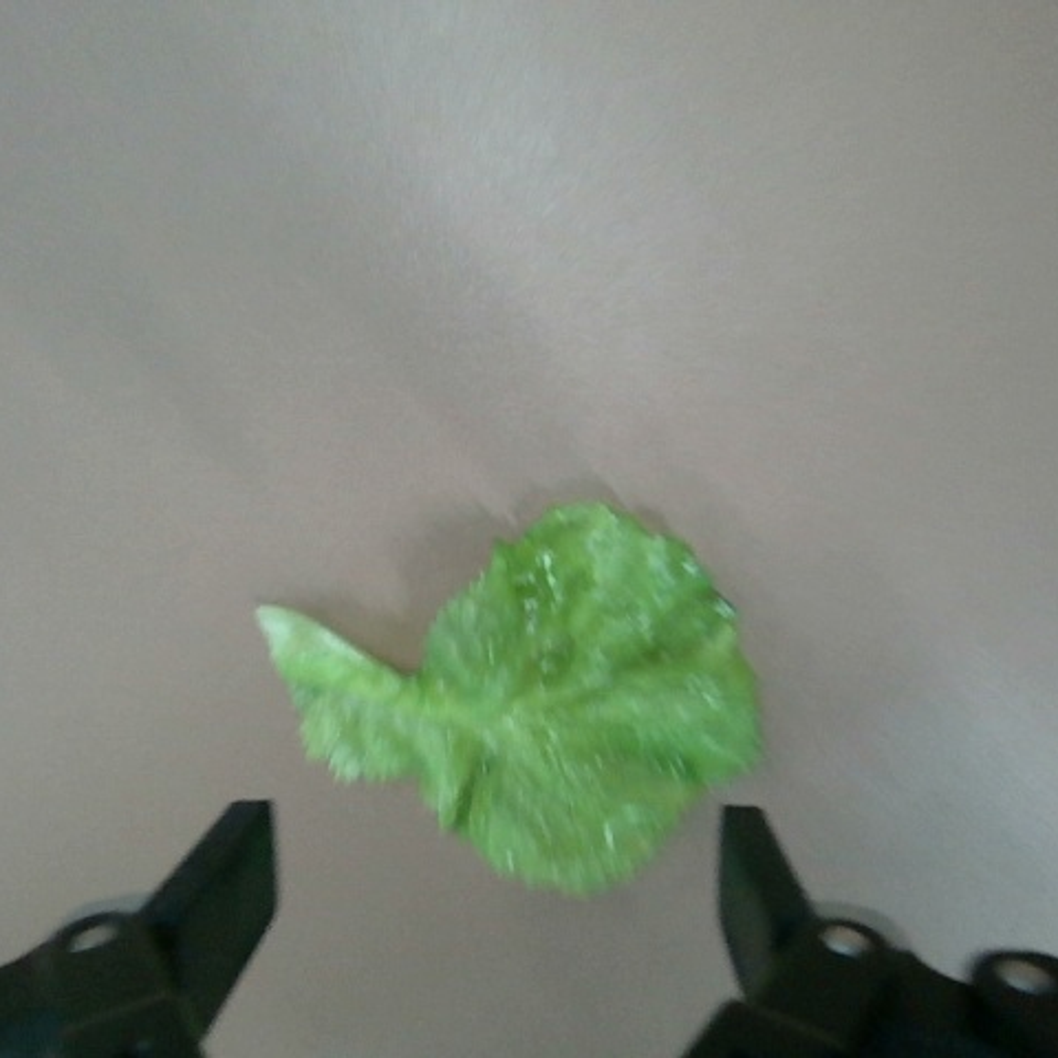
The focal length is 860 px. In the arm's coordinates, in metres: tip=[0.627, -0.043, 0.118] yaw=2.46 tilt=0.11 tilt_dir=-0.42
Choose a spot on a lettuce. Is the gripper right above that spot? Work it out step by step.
Lettuce: pixel (578, 695)
Spot straight below the gripper: (556, 680)
Offset right in the picture ≈ 0.007 m
Offset up in the picture ≈ -0.005 m
Picture right, in the arm's axes = (cos(yaw), sin(yaw)) = (cos(2.46), sin(2.46)) = (-0.777, 0.630)
Picture up, in the arm's axes = (-sin(yaw), cos(yaw)) = (-0.630, -0.777)
Move = offset right × picture right + offset up × picture up = 0.007 × (-0.777, 0.630) + (-0.005) × (-0.630, -0.777) = (-0.002, 0.008) m
Goal = tip + move = (0.627, -0.043) + (-0.002, 0.008) = (0.625, -0.035) m
Length of the move = √((-0.002)² + 0.008²) = 0.008 m
Lined up (within 0.02 m)? 0.008 < 0.02, so yes
